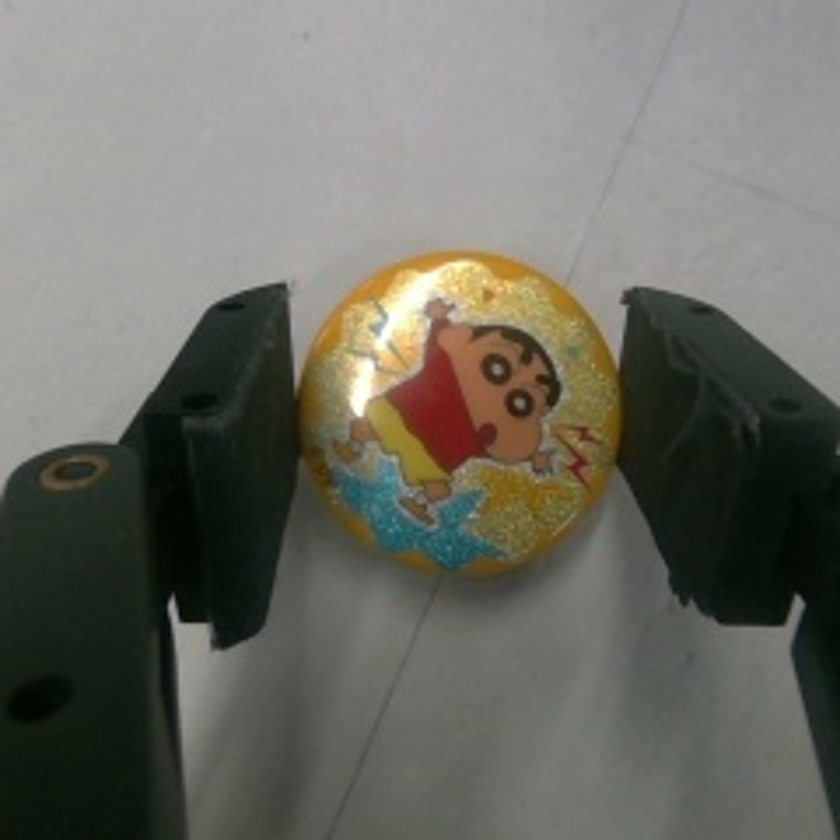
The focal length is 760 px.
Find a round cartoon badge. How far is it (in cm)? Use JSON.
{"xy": [460, 404], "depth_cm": 9.2}
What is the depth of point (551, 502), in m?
0.09
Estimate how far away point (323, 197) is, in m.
0.13
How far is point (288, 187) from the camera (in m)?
0.13
